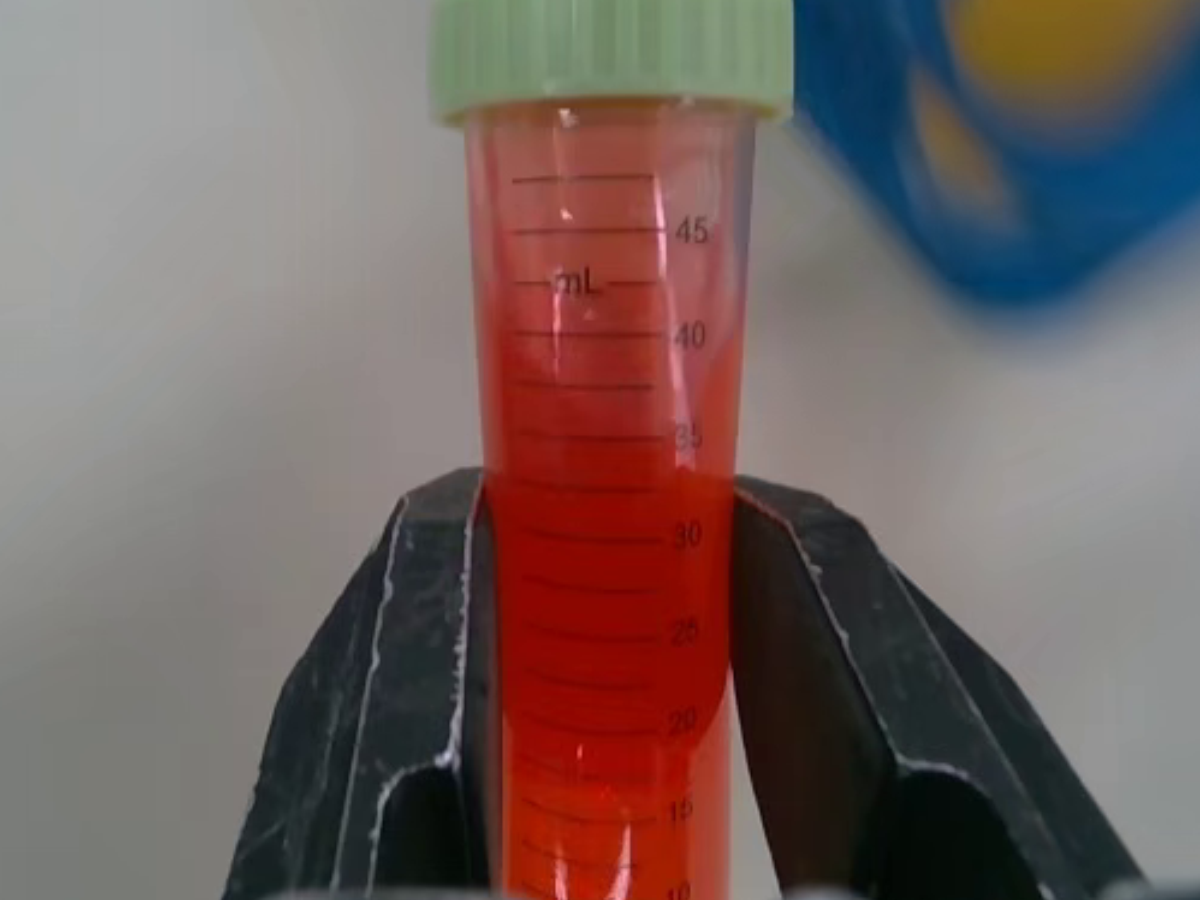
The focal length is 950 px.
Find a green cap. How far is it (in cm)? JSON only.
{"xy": [614, 30], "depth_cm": 7.5}
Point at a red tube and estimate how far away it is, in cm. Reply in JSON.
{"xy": [609, 540], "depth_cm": 8.5}
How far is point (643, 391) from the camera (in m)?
0.082
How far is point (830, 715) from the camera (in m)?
0.065
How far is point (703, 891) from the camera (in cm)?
9.9
